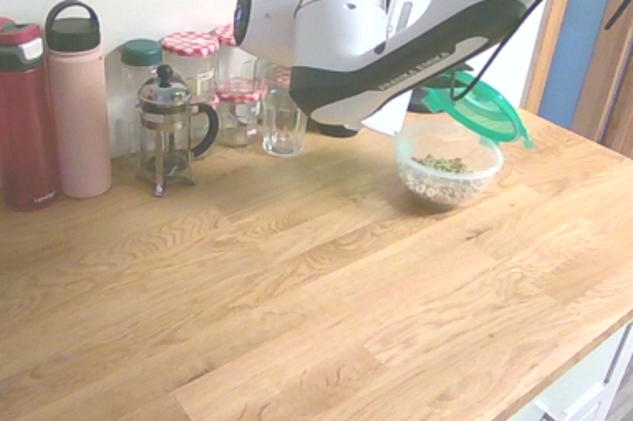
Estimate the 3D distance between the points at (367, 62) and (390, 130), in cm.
26.3
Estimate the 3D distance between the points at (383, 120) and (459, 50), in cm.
29.8
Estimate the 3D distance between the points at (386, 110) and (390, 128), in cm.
2.6
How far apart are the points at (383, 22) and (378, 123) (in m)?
0.201
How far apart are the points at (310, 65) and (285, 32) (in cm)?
8.7
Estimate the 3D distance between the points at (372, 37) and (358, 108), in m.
0.073
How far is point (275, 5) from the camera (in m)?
0.701
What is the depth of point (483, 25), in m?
0.520
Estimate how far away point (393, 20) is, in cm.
79.6
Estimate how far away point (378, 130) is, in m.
0.845
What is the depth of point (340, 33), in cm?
64.6
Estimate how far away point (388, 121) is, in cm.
84.8
